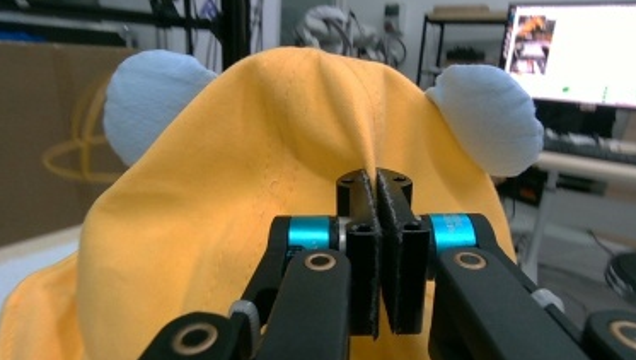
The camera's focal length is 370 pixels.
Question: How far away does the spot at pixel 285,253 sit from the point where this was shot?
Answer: About 8.3 cm.

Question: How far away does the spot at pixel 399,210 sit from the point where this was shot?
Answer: About 8.9 cm.

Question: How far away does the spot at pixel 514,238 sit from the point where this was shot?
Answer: About 195.3 cm.

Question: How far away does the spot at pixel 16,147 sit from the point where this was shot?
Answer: About 161.0 cm.

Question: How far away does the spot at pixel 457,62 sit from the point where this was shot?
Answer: About 296.8 cm.

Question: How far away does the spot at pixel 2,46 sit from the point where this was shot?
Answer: About 150.1 cm.

